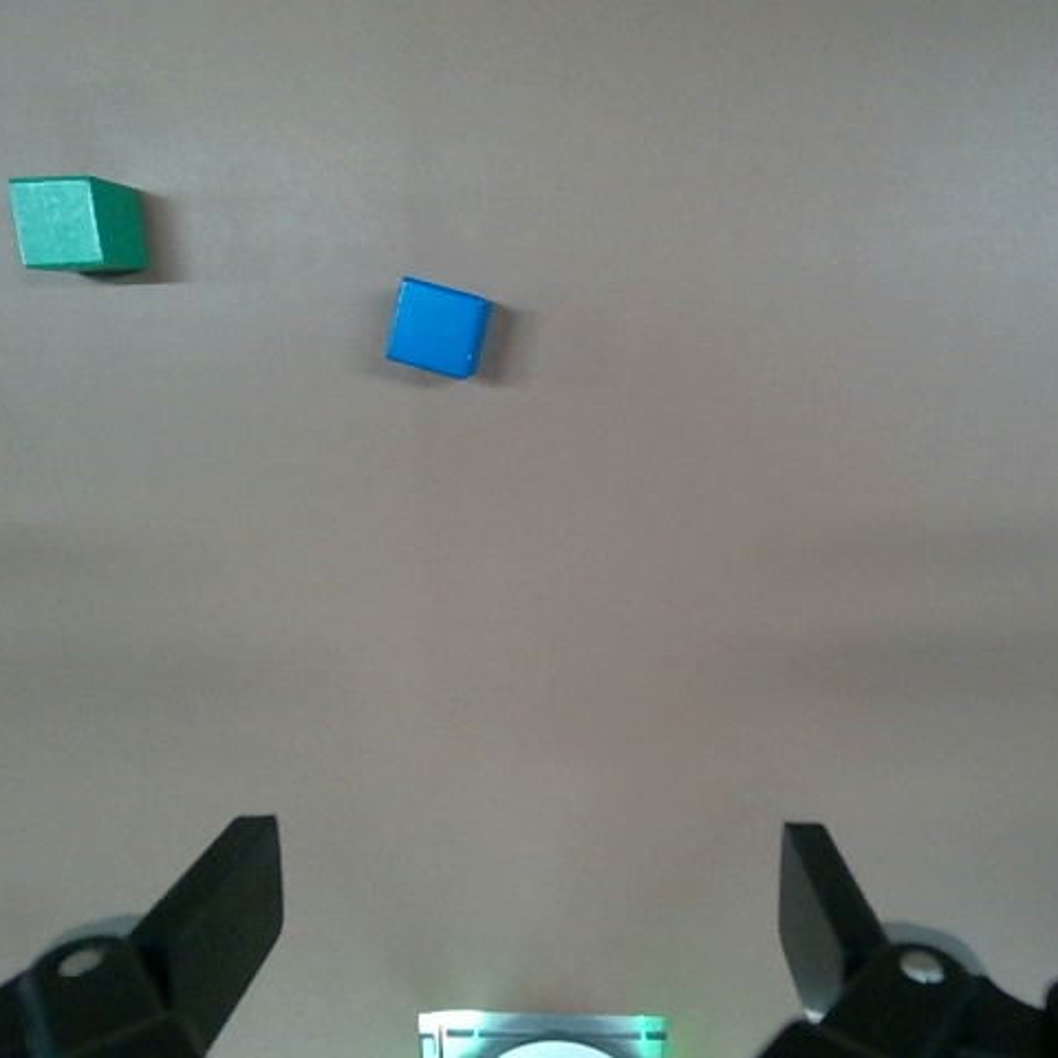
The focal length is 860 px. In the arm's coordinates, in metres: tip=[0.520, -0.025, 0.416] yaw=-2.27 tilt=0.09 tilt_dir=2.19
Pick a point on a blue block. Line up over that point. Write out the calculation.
Blue block: pixel (441, 325)
Going straight down, the gripper lands at: (588, 491)
Offset right in the image: about -0.084 m
Offset up in the image: about 0.109 m
Image right, in the arm's axes = (cos(yaw), sin(yaw)) = (cos(-2.27), sin(-2.27)) = (-0.644, -0.765)
Image up, in the arm's axes = (-sin(yaw), cos(yaw)) = (0.765, -0.644)
Move = offset right * image right + offset up * image up = -0.084 * (-0.644, -0.765) + 0.109 * (0.765, -0.644) = (0.137, -0.006) m
New position = tip + move = (0.520, -0.025) + (0.137, -0.006) = (0.657, -0.031) m
Length of the move = sqrt(0.137^2 + (-0.006)^2) = 0.137 m
Lined up already (within 0.02 m)? 0.137 >= 0.02, so no
